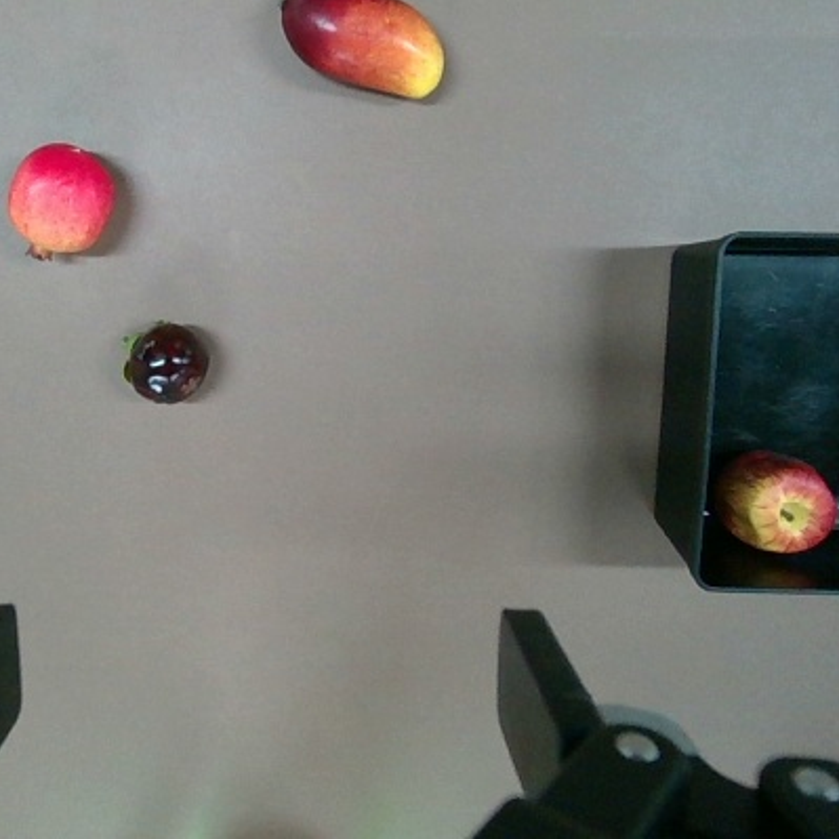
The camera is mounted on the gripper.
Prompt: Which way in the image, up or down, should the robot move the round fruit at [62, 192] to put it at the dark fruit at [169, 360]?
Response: Down

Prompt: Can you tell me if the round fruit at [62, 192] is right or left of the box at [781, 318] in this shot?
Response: Left

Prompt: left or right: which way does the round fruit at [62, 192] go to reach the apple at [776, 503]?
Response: Right

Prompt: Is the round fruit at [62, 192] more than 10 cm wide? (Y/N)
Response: N

